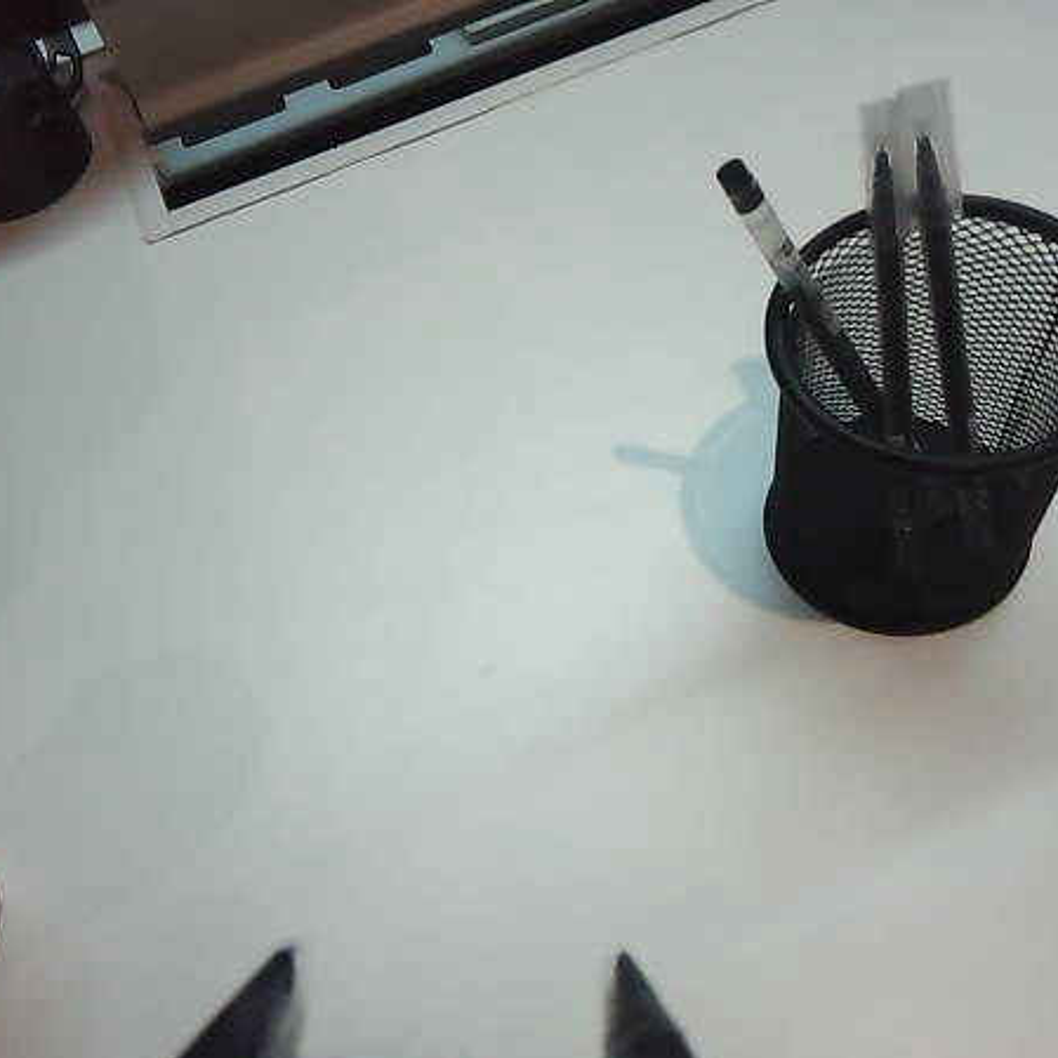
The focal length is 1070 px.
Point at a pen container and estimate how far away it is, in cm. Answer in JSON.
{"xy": [898, 536], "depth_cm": 29.5}
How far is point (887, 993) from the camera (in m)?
0.284
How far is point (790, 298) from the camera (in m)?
0.276
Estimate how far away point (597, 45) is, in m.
0.498
